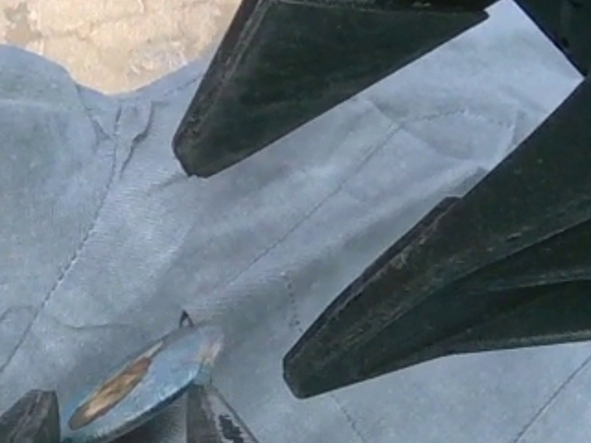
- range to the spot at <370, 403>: 20 cm
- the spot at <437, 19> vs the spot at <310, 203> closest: the spot at <437, 19>
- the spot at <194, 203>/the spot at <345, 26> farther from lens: the spot at <194, 203>
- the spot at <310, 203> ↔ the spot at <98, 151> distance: 6 cm
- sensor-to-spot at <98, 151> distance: 21 cm
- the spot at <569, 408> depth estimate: 23 cm
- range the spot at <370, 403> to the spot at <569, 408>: 6 cm
